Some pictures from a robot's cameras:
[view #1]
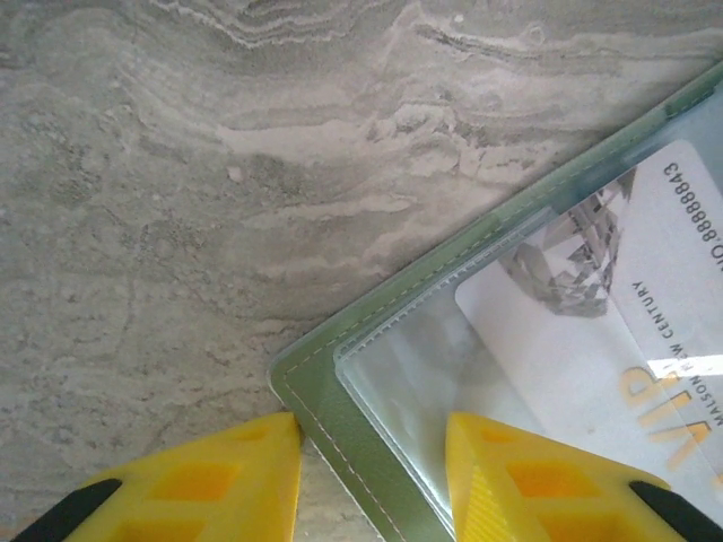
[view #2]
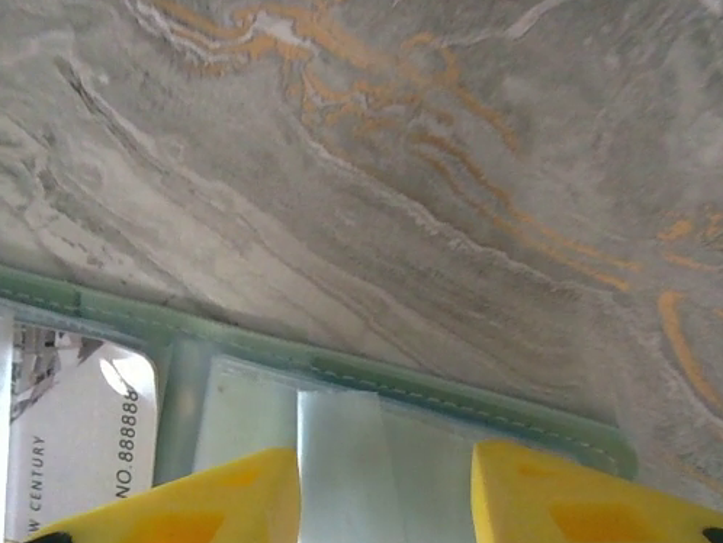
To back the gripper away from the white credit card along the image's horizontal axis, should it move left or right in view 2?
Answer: Right.
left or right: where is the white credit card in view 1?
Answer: Right.
